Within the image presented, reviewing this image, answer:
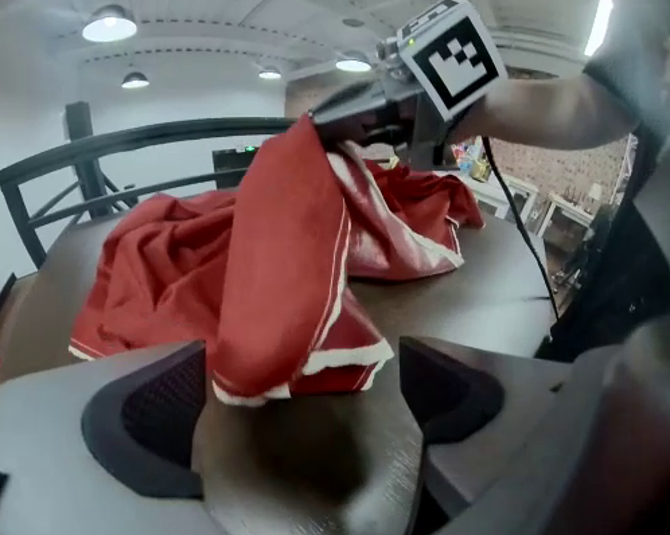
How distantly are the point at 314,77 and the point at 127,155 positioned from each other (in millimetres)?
5076

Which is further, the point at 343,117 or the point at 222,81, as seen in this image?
the point at 222,81

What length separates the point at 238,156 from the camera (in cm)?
513.5

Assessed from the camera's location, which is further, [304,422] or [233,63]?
[233,63]

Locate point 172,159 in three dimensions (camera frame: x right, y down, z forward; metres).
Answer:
(-3.907, -2.566, 3.568)

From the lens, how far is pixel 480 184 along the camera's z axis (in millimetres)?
1126

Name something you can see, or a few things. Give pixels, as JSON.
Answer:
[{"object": "tablecloth", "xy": [280, 258]}]

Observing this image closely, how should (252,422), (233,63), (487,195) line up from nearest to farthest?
1. (252,422)
2. (487,195)
3. (233,63)

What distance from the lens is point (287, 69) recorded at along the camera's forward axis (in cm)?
422.8

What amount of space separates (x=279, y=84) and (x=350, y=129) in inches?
277.81

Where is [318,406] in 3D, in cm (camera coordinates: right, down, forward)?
(-1.1, 11.2, 15.0)

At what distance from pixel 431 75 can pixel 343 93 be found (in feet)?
0.31

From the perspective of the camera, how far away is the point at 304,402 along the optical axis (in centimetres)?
15.1

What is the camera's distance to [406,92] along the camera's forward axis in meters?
0.12

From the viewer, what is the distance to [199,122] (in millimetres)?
526

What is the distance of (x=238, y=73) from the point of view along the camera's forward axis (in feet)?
11.48

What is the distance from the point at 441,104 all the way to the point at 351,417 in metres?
0.25

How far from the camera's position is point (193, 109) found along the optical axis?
10.884 ft
